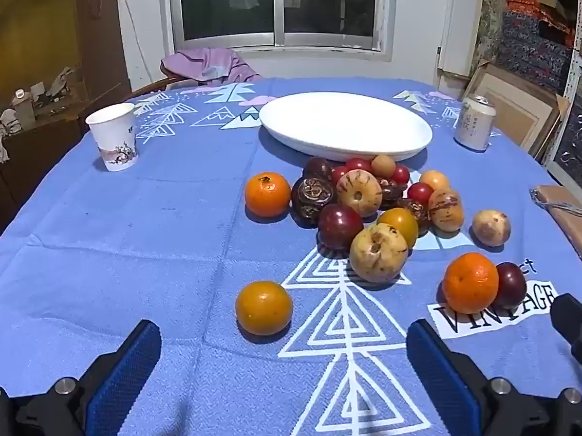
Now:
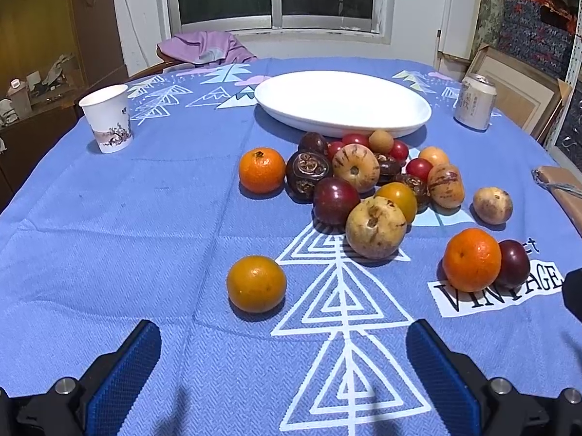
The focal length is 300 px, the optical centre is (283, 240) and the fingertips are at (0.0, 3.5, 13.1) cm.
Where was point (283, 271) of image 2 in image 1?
[289, 295]
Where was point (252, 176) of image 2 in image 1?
[258, 201]
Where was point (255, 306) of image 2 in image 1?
[262, 329]
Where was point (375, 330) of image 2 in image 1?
[378, 352]
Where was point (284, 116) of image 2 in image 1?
[289, 140]
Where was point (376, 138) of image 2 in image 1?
[378, 163]
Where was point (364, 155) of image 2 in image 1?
[367, 181]
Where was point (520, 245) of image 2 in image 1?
[517, 267]
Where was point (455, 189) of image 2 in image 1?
[455, 213]
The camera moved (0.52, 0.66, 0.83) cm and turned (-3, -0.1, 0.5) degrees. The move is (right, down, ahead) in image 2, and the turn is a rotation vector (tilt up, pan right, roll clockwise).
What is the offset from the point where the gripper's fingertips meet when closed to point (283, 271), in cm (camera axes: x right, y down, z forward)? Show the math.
In image 1: (289, 295)
Lens distortion: small
Without the rotation = (289, 295) rotated by (3, 0.1, -0.5) degrees = (290, 279)
Parallax in y = 279 - 271 = 8 px, too small to triangulate
Depth by eye ≈ 22.0 cm
Right of the camera = (x - centre x) · depth / focal length = (283 - 283) · 22.0 / 300 = 0.0 cm
Down from the camera = (y - centre y) · depth / focal length = (271 - 240) · 22.0 / 300 = 2.3 cm
Offset = (right, down, depth) - fingertips = (0.0, 2.3, 22.0) - (0.0, 3.5, 13.1) = (0.0, -1.2, 8.9) cm
Is that point where the fingertips would close? no
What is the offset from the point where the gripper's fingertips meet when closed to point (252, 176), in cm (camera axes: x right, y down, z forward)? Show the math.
In image 1: (258, 201)
Lens distortion: small
Without the rotation = (258, 201) rotated by (3, 0.1, -0.5) degrees = (258, 185)
Parallax in y = 185 - 176 = 9 px, too small to triangulate
Depth by eye ≈ 26.4 cm
Right of the camera = (x - centre x) · depth / focal length = (252 - 283) · 26.4 / 300 = -2.7 cm
Down from the camera = (y - centre y) · depth / focal length = (176 - 240) · 26.4 / 300 = -5.6 cm
Offset = (right, down, depth) - fingertips = (-2.7, -5.6, 26.4) - (0.0, 3.5, 13.1) = (-2.7, -9.1, 13.3) cm
Is that point where the fingertips would close? no
